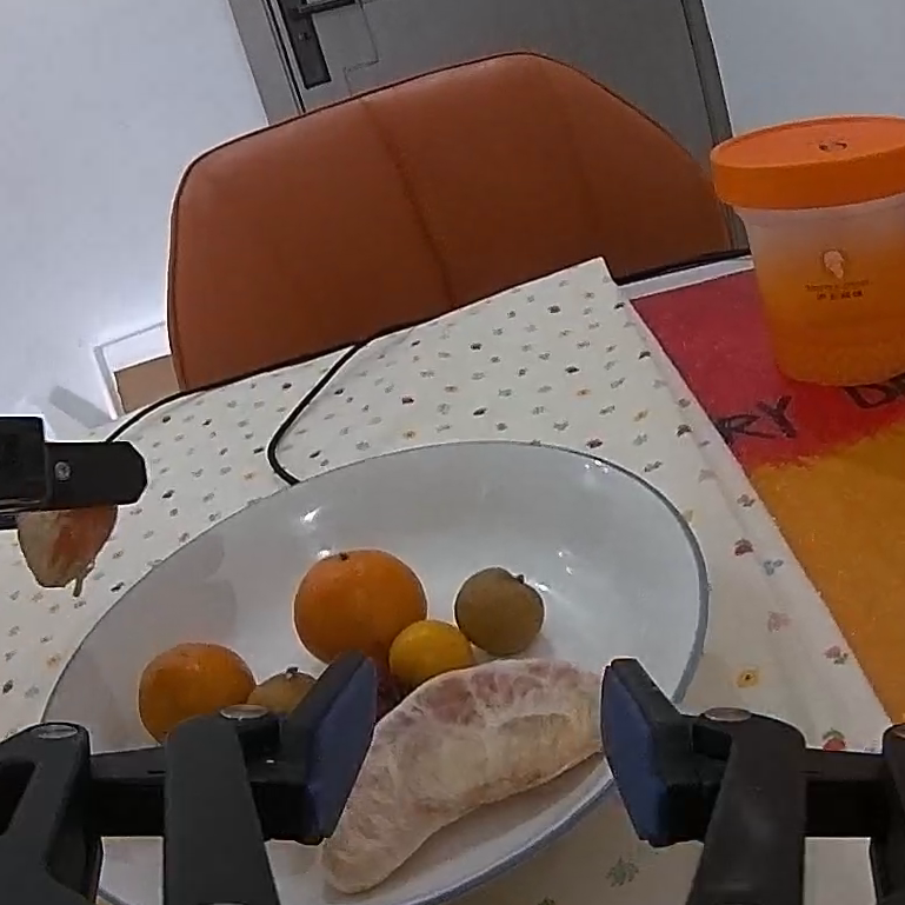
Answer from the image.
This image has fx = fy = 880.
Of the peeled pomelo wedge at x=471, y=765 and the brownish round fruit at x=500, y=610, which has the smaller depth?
the peeled pomelo wedge
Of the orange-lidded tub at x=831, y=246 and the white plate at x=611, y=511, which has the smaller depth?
the white plate
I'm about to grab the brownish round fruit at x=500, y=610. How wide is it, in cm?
roughly 3 centimetres
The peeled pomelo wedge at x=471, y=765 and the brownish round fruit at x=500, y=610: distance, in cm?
roughly 6 centimetres
